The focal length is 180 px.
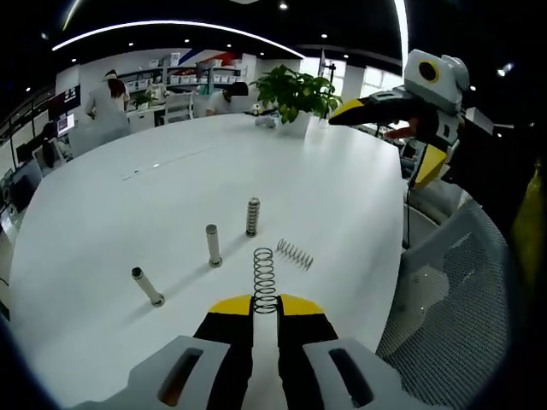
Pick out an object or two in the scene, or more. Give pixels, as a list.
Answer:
- held spring (265, 278)
- counter (111, 205)

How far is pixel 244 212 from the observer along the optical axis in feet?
0.97

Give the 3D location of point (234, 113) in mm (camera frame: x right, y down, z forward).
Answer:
(-289, -830, 1324)

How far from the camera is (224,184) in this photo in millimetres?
361

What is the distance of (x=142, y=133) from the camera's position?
2.325 feet

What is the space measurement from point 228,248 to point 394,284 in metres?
0.25

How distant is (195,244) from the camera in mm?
229

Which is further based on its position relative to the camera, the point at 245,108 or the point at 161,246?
the point at 245,108

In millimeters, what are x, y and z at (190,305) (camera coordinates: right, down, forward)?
(-84, 99, 162)

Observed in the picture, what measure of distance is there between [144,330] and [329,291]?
0.707 ft

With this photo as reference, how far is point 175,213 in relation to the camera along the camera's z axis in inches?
10.72

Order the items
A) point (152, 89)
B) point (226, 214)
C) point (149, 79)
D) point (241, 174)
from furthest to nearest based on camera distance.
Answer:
point (149, 79) > point (152, 89) > point (241, 174) > point (226, 214)

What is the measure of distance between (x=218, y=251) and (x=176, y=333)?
4.15 inches

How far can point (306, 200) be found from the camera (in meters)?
0.35

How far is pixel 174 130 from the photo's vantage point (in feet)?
2.41

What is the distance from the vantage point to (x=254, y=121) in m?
1.00

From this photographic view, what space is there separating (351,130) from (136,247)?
1.76 metres

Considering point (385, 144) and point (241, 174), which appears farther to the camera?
point (385, 144)
